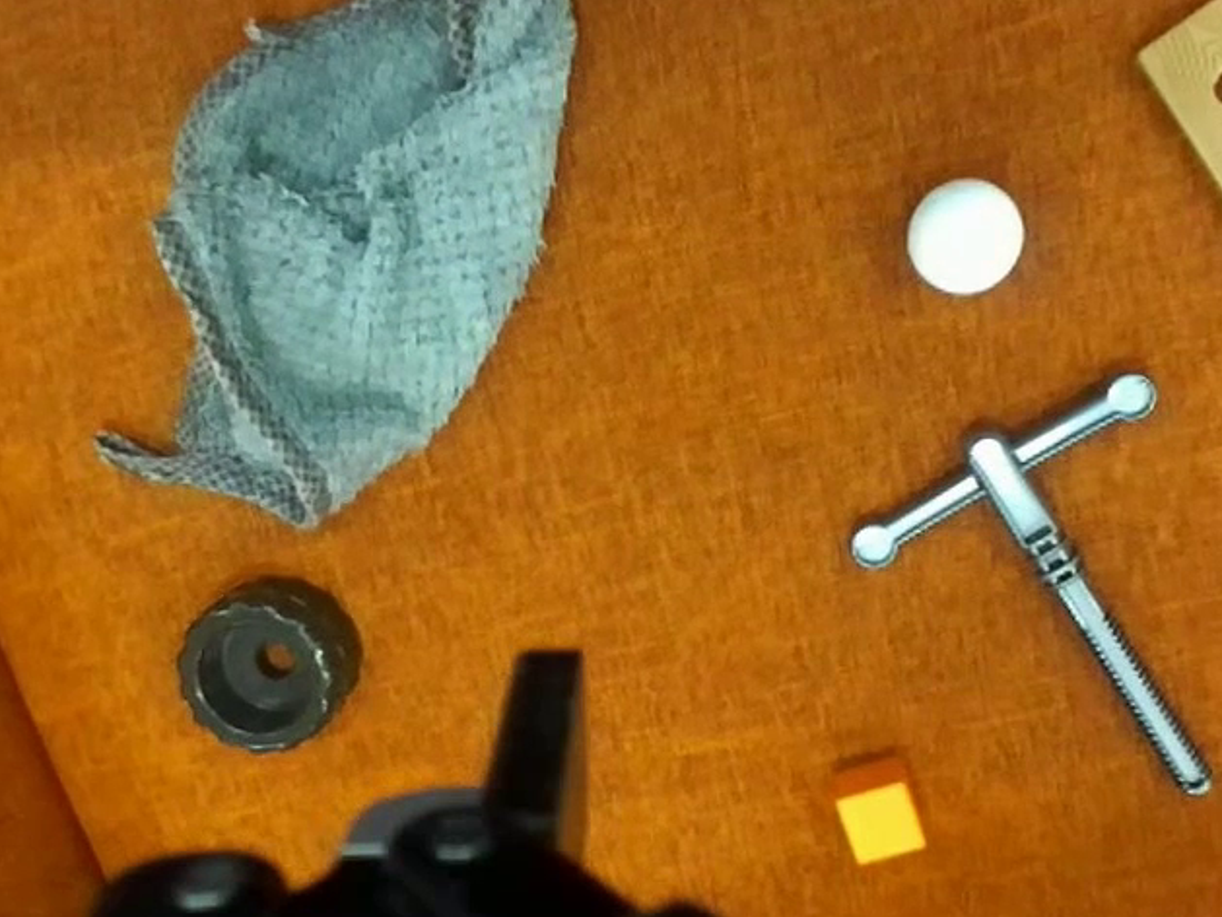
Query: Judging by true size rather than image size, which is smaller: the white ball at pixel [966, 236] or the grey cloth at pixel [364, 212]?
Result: white ball
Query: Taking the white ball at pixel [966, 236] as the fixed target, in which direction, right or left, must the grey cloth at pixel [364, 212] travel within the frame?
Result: right
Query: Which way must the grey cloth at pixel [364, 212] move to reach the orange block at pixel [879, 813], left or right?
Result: right
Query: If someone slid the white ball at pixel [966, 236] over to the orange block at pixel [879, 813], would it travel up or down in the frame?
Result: down
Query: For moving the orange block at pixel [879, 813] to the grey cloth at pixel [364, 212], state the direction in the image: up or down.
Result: up
